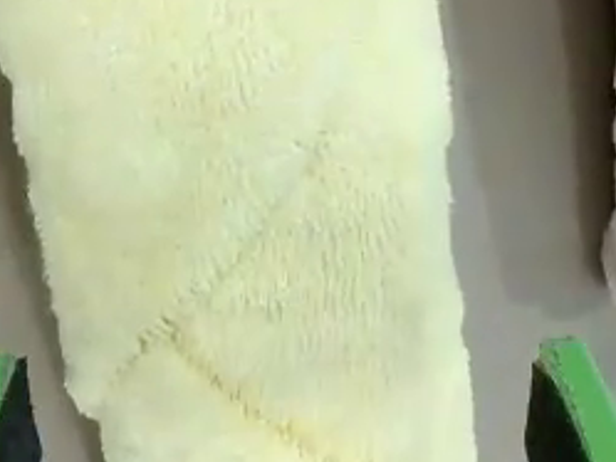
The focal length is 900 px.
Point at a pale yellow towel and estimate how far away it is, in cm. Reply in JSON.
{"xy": [218, 80], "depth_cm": 12.7}
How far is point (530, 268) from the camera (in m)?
0.28
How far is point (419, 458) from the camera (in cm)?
15.5
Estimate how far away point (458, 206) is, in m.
0.25
